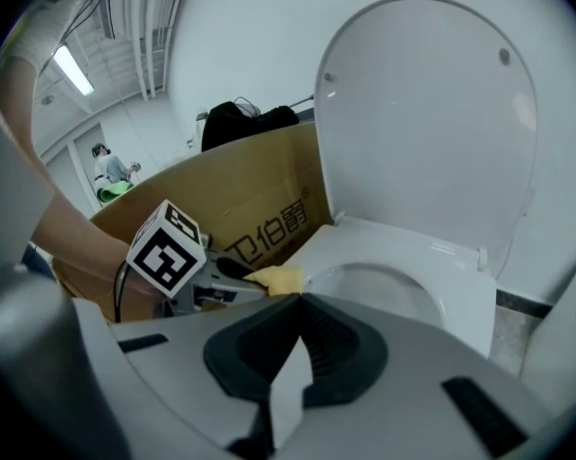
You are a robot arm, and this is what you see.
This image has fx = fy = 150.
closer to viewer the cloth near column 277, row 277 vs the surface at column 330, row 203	cloth near column 277, row 277
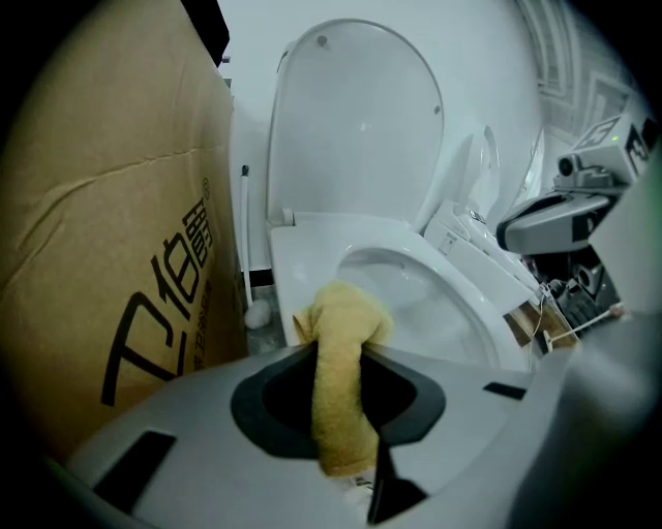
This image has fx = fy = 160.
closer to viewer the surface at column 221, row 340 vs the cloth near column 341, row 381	cloth near column 341, row 381
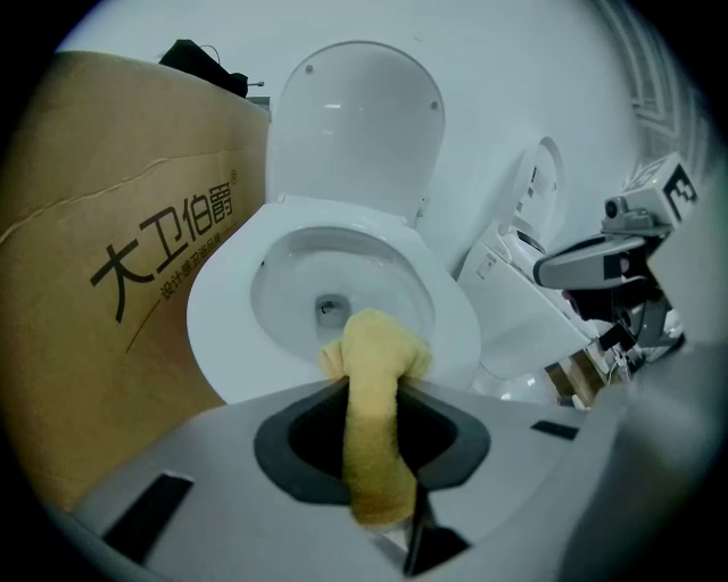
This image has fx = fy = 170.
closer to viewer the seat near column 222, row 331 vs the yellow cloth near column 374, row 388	yellow cloth
